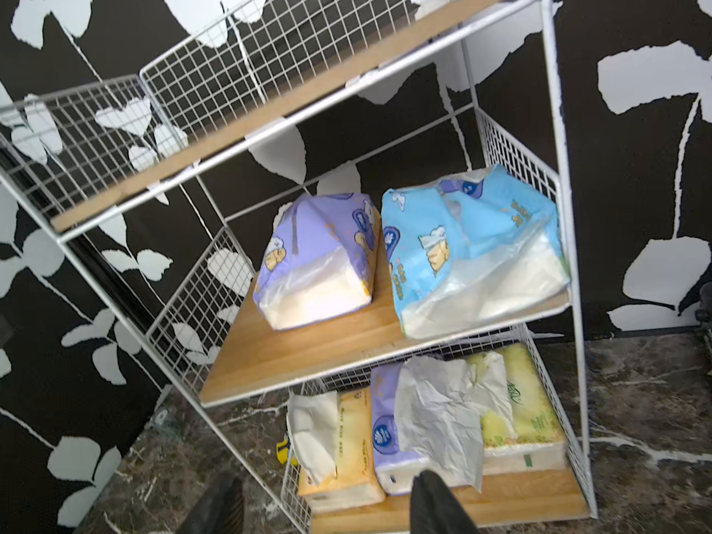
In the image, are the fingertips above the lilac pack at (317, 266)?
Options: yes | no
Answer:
no
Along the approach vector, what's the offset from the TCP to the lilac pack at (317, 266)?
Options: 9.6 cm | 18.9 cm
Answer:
18.9 cm
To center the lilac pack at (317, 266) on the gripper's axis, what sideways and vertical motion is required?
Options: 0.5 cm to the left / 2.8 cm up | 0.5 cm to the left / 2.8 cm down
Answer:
0.5 cm to the left / 2.8 cm down
